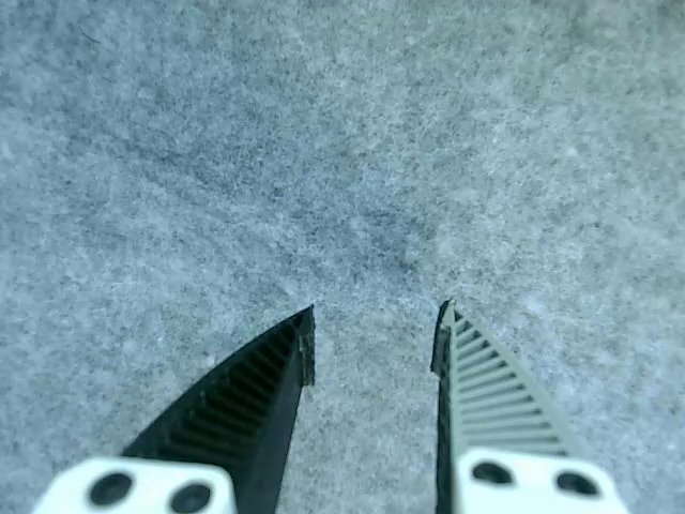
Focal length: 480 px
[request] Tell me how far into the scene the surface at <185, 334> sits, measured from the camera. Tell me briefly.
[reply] About 13.6 cm.
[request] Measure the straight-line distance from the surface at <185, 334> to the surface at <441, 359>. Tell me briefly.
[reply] Around 7.2 cm.
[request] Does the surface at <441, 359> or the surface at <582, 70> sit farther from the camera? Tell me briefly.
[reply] Looks like the surface at <582, 70>.
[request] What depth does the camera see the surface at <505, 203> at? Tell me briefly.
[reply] 13.6 cm from the camera.
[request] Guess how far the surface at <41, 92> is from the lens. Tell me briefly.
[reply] 12.8 cm from the camera.
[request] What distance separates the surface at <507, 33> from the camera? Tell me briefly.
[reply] Somewhere near 13.1 cm.
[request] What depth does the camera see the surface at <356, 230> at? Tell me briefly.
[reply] 13.5 cm from the camera.
